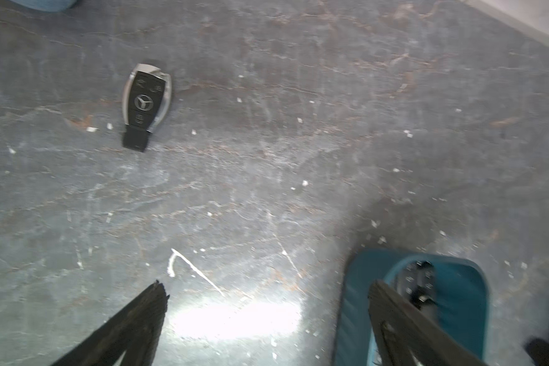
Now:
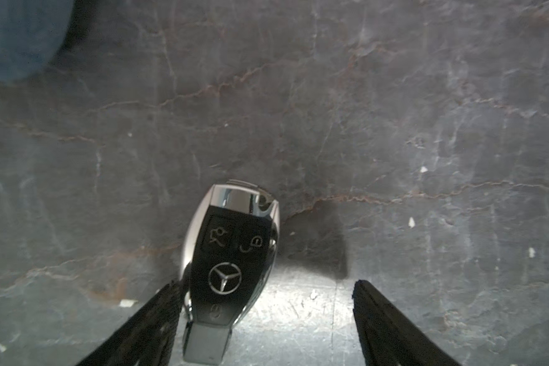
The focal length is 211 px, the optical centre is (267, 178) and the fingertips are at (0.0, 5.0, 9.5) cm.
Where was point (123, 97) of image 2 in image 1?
[97, 30]
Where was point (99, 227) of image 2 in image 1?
[80, 87]
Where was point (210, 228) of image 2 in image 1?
[136, 79]
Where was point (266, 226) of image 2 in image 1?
[163, 82]
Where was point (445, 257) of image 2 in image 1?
[258, 118]
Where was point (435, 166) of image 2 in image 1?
[246, 75]
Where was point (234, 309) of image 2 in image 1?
[149, 119]
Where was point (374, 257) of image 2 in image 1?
[223, 115]
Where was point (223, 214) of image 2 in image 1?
[143, 74]
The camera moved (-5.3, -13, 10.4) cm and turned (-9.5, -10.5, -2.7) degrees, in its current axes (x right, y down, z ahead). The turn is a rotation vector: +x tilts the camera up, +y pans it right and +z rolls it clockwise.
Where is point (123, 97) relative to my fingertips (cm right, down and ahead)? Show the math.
Match in image 1: (97, 30)
Lens distortion: small, but non-square pixels can throw off triangulation
Estimated depth ≈ 8.1 cm
Right of the camera ≈ -5.5 cm
Down from the camera ≈ -2.9 cm
From the fingertips = (right, down, depth) − fingertips = (-5.5, -2.9, 8.1) − (0.0, 5.0, 9.5) = (-5.5, -7.9, -1.4) cm
Between the fingers? no
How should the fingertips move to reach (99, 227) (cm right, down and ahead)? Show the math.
Match in image 1: (80, 87)
Lens distortion: small
With the camera's turn undone = (80, 87) rotated by (9.5, 10.5, 2.7) degrees = (133, 50)
Disparity in y = 50 − 227 = -177 px
Pixels from centre = 50 − 178 = -128 px
Depth = (focal length × move down − pixels from centre × move ahead) / disparity = (211 × (-13) − (-128) × 10.4) / (-177) = (-2743 − (-1331.2)) / (-177) = -1411.8 / (-177) = 8.0 cm
Right of the camera = (x − centre x) × depth / focal length = (99 − 267) × 8.0 / 211 = -6.4 cm
Down from the camera = (y − centre y) × depth / focal length = (227 − 178) × 8.0 / 211 = 1.9 cm
From the fingertips = (right, down, depth) − fingertips = (-6.4, 1.9, 8.0) − (0.0, 5.0, 9.5) = (-6.4, -3.1, -1.5) cm
Between the fingers? no
